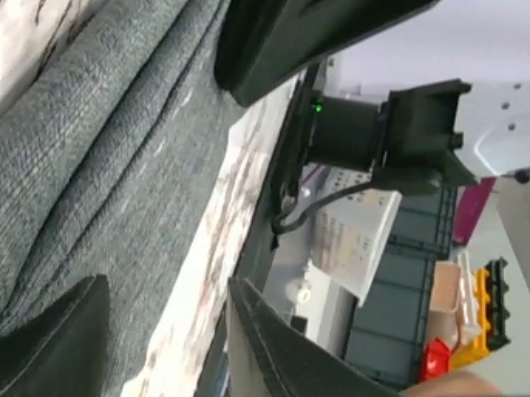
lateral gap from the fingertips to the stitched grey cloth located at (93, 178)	Left by 1.4 centimetres
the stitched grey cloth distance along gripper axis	0.9 centimetres
